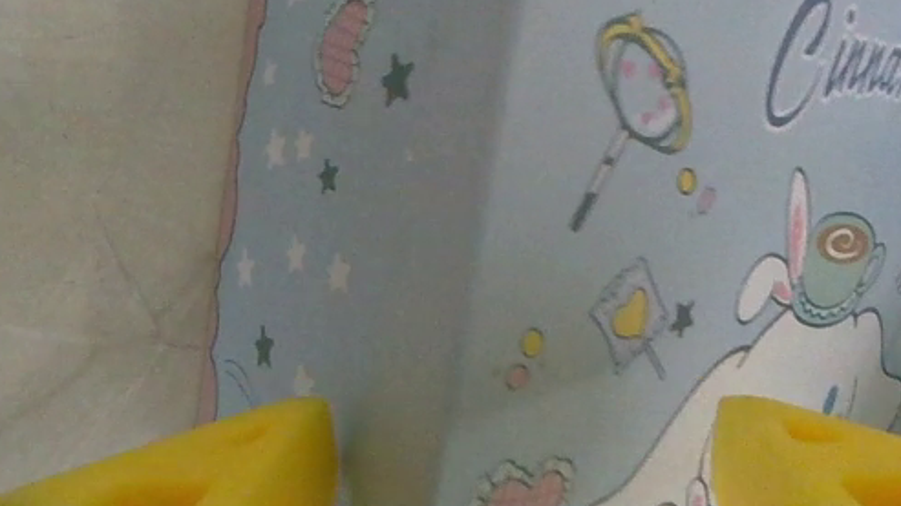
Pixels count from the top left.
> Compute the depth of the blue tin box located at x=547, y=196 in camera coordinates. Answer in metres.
0.079 m
